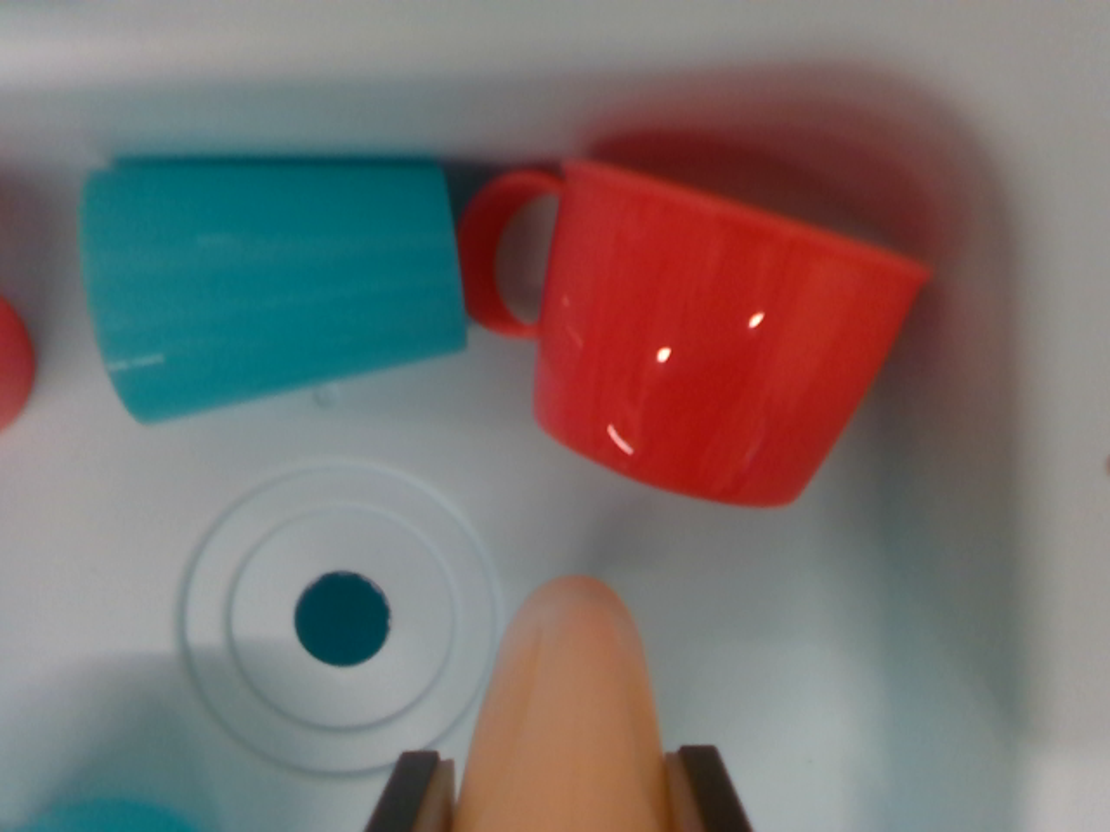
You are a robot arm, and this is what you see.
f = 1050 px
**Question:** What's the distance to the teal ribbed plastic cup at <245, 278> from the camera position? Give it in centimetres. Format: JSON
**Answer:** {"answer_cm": 15.9}

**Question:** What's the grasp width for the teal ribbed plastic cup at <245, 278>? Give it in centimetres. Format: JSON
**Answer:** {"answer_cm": 3.5}

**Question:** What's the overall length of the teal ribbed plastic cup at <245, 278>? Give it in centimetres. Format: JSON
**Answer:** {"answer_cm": 5.4}

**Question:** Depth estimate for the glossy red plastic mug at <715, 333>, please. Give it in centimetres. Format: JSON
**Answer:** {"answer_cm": 14.7}

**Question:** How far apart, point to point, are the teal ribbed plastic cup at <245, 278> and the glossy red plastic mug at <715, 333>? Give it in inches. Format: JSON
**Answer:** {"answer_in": 2.8}

